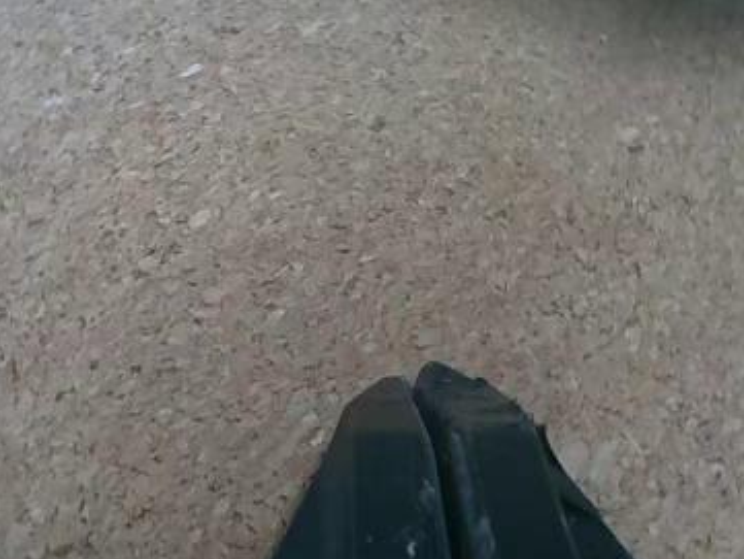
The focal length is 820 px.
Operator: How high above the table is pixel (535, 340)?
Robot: About 0.0 cm.
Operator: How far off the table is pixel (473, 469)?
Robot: About 2.6 cm.
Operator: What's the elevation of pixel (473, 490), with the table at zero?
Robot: About 2.8 cm.
